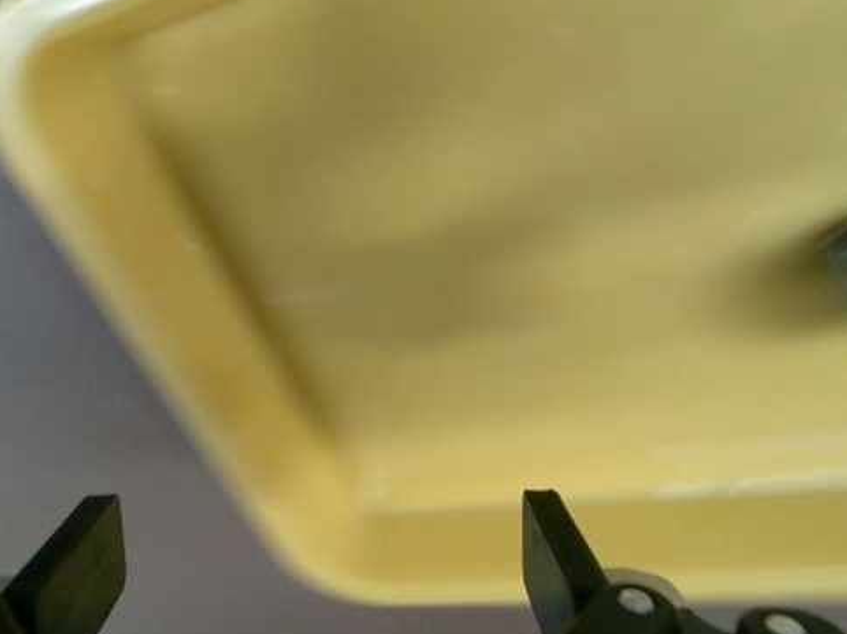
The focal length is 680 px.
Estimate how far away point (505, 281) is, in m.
0.21
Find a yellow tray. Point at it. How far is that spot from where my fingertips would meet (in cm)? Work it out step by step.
Where the fingertips would meet: pixel (323, 503), depth: about 16.4 cm
Yellow tray: pixel (443, 148), depth: about 19.2 cm
Forward = object depth - fingertip depth = 19.2 - 16.4 = 2.8 cm
Right of the fingertips: about 3.2 cm
Down from the fingertips: about -9.0 cm
Distance = sqrt(forward^2 + right^2 + down^2) = sqrt(2.8^2 + 3.2^2 + (-9.0)^2) = 10.0 cm
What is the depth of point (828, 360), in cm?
21.0
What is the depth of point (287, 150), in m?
0.20
